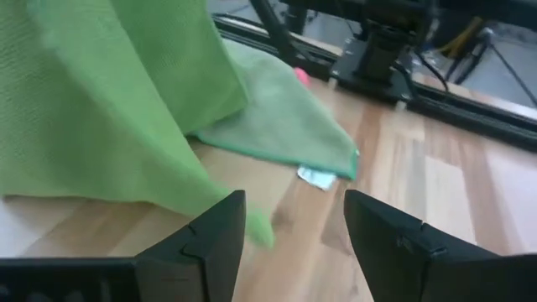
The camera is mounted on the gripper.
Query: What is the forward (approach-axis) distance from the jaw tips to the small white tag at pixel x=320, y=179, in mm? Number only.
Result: 149
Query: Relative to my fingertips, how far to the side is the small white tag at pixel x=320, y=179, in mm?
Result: 39 to the right
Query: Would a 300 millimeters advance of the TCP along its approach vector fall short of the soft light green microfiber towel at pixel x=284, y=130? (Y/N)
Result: N
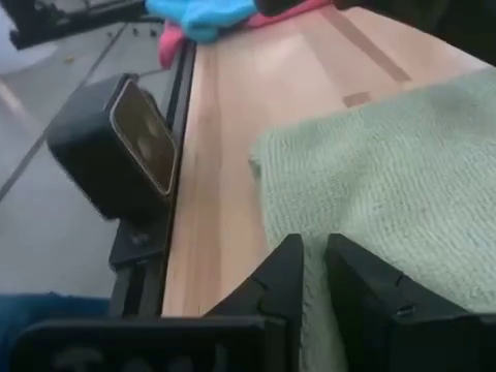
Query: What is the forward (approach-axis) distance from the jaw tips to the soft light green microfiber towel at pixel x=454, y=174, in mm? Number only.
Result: 28
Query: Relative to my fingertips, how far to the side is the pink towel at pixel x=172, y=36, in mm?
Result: 125 to the left
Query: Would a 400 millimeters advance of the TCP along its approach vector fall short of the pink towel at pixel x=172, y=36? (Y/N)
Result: N
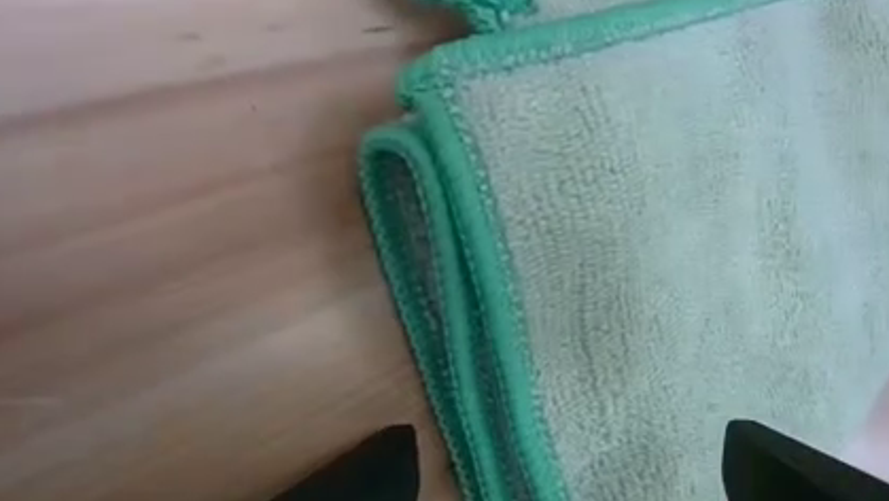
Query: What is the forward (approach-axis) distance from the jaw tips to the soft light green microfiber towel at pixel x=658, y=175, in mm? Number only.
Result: 26
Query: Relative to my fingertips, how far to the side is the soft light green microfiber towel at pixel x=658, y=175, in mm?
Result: 17 to the right
